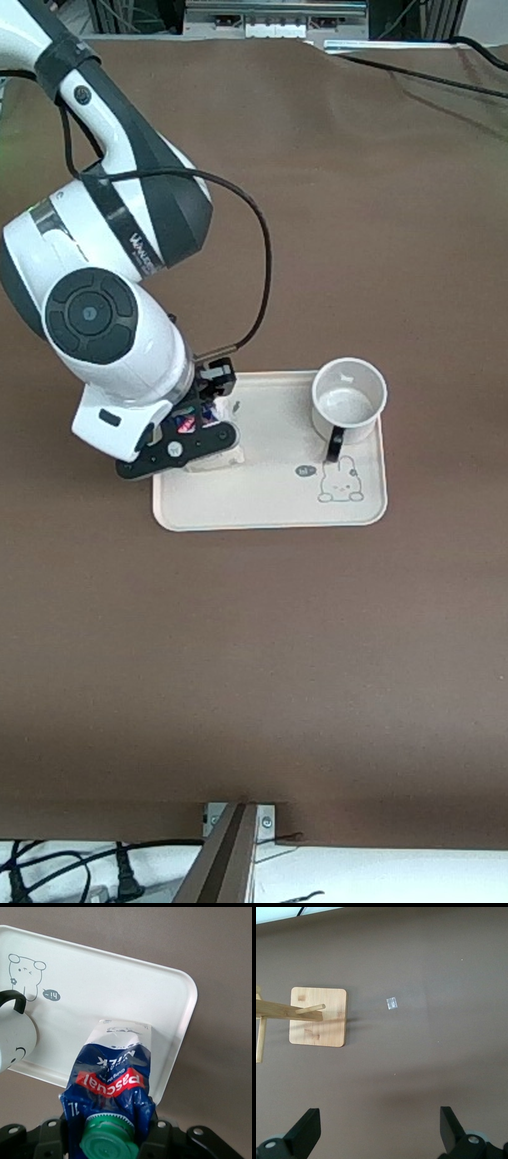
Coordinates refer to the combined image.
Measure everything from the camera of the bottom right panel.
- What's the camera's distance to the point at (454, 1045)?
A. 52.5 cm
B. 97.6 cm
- A.
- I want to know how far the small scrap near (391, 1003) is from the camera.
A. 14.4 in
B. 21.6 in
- B.
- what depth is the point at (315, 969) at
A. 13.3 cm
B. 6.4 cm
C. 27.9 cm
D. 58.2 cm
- D.
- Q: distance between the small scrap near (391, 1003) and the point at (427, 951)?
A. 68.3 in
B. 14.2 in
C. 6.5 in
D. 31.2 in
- C.
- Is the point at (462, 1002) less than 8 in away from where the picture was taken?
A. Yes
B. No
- B.
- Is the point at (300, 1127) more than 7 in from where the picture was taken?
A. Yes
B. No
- B.
